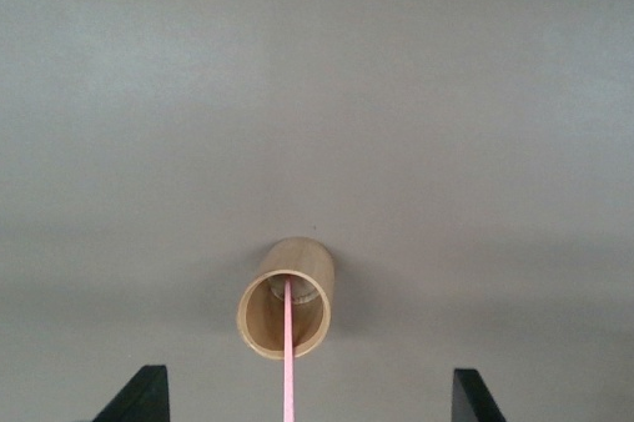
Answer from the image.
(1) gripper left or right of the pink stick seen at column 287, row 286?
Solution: Right.
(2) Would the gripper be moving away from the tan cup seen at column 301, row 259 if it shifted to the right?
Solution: Yes.
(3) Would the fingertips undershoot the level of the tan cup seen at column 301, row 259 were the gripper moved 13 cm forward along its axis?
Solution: Yes.
